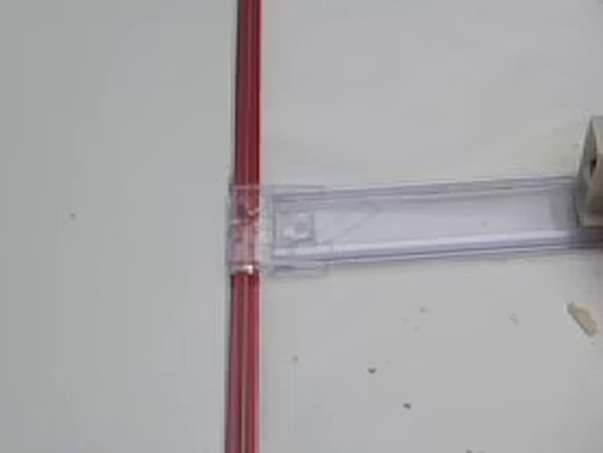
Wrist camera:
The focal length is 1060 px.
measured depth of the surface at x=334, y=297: 0.391 m
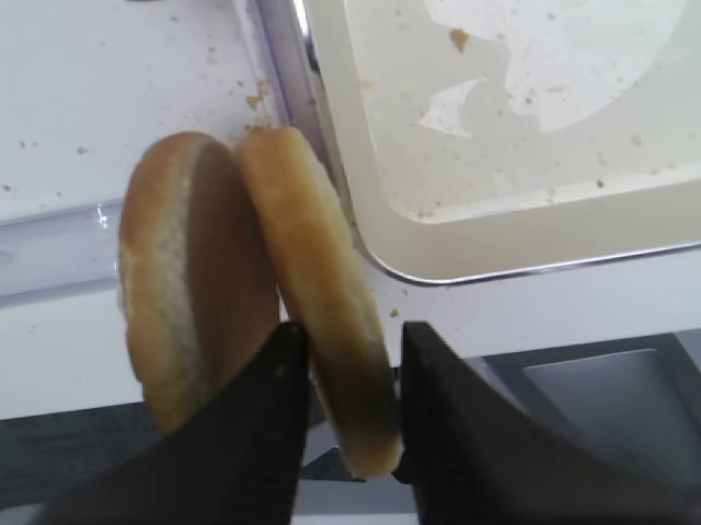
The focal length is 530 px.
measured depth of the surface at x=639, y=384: 0.422 m
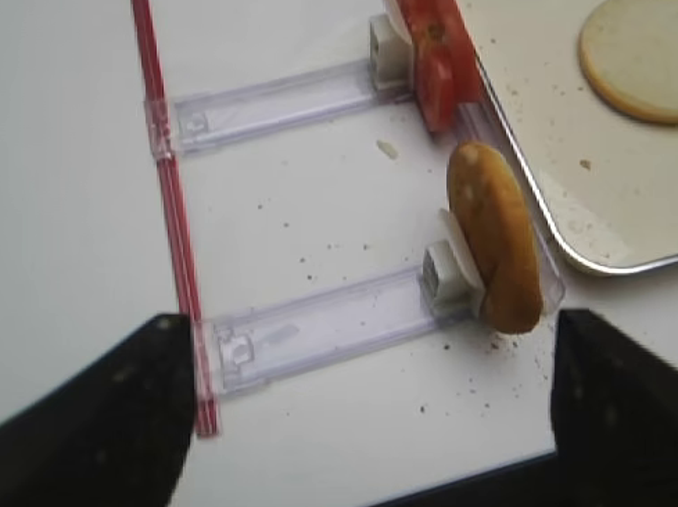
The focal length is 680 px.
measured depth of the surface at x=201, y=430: 0.327 m
